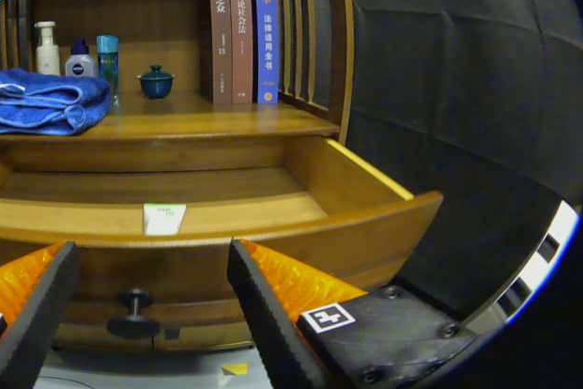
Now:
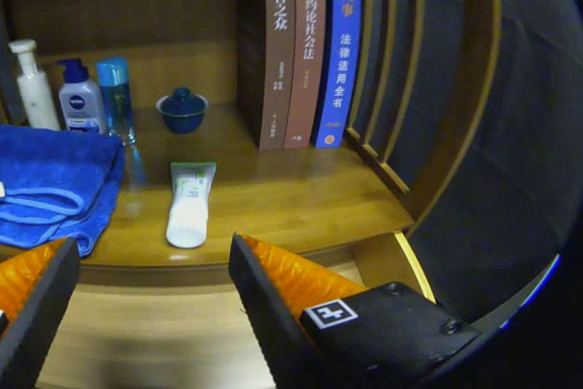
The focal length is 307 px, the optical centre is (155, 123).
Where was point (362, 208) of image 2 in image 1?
[293, 120]
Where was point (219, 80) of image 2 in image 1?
[186, 68]
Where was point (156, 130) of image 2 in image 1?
[135, 97]
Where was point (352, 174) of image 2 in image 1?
[287, 112]
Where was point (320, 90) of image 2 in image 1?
[254, 55]
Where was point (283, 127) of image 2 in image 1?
[229, 84]
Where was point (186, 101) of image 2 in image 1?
[158, 72]
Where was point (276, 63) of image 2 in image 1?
[219, 35]
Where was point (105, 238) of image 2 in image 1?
[95, 129]
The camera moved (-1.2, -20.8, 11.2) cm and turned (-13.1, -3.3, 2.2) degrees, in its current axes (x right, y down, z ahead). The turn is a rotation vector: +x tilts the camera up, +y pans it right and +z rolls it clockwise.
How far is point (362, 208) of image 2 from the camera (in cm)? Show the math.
Same point in image 1: (293, 120)
Lens distortion: too large to triangulate
Depth by eye ~ 26.7 cm
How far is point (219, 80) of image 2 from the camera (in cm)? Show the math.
Same point in image 1: (186, 68)
Lens distortion: too large to triangulate
Depth by eye ~ 51.9 cm
